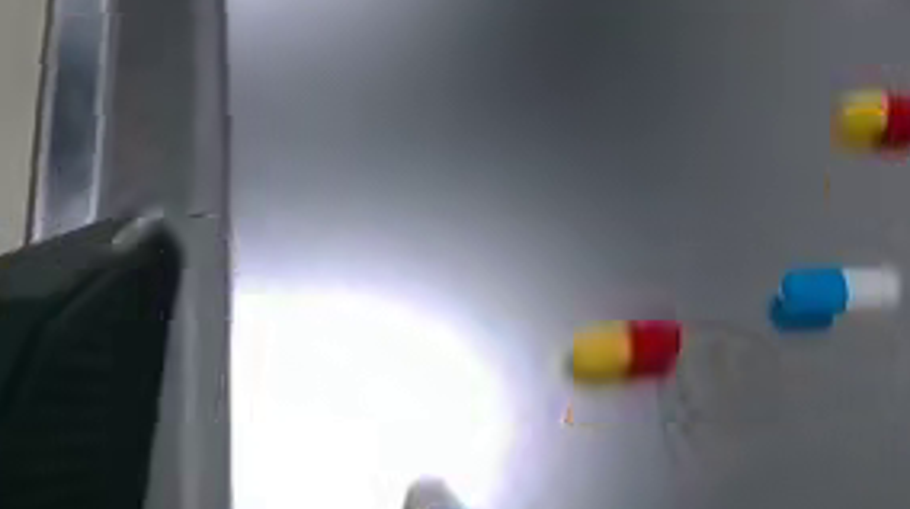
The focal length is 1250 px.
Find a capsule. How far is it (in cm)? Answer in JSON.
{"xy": [616, 350], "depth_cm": 22.4}
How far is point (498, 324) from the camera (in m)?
0.226
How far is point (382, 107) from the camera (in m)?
0.251
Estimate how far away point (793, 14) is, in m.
0.281
